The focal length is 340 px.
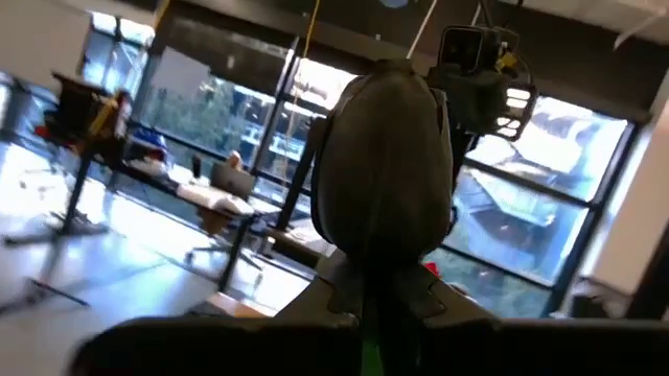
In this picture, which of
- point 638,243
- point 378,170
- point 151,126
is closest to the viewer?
point 378,170

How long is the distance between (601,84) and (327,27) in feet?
7.867

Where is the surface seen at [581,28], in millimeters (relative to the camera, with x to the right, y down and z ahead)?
(2026, -1353, 2783)

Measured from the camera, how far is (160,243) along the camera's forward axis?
2948 mm

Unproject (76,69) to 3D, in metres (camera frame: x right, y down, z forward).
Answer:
(-2.467, -1.156, 3.170)

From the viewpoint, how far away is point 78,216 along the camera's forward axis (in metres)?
2.687

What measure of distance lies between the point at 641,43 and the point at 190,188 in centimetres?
361.0

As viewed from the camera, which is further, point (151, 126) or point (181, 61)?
point (151, 126)

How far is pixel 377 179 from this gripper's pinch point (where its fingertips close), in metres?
0.034

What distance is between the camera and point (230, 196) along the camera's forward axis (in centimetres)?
207.1

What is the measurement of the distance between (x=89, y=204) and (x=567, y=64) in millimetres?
4328

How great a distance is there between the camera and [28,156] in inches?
134.14

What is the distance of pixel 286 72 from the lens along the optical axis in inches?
130.75

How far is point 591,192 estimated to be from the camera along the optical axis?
121.33 inches

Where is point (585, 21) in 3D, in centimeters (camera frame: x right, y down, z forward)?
(203.1, -139.4, 274.3)

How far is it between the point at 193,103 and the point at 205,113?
0.155m

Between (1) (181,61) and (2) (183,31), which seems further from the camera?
(2) (183,31)

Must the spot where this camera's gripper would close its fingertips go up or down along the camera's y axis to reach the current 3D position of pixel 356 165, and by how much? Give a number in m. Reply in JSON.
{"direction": "up", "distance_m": 0.026}

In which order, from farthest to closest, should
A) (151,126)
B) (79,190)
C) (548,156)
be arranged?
(151,126) > (548,156) > (79,190)

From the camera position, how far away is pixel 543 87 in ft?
9.367

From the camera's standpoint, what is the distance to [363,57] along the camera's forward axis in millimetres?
3132

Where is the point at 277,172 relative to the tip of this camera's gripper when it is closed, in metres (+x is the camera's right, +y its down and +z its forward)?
(-0.618, -0.208, 3.325)

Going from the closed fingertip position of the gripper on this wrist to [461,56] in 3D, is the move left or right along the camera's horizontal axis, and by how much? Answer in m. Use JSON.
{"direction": "right", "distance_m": 0.125}

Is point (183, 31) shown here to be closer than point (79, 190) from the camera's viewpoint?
No

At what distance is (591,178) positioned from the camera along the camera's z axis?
3.069 metres

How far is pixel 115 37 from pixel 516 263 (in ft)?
14.936

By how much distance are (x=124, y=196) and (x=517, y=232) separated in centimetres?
394.8
